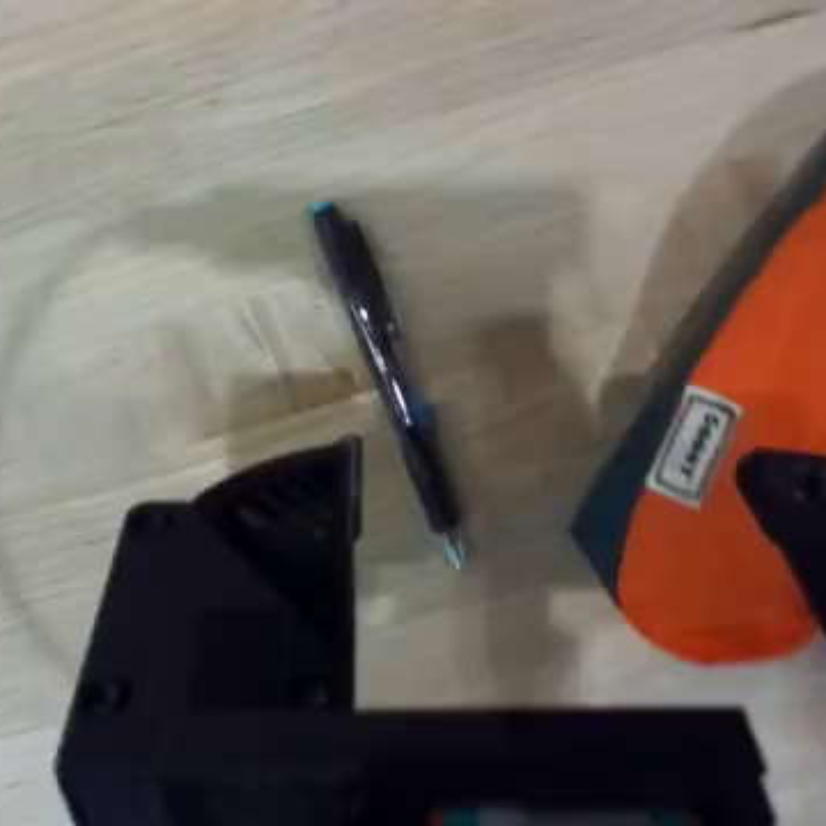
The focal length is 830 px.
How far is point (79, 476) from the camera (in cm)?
31.5
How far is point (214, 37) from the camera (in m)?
0.302
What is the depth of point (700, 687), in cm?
33.9
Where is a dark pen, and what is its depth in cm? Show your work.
Pixel: (352, 265)
Edges: (328, 203), (464, 564)
Span in pixels = √((464 − 328)² + (564 − 203)²) = 386 px
True span ≈ 14.7 cm
Depth = focal length × true span / span in pixels = 830 × 14.7 / 386 = 31.6 cm
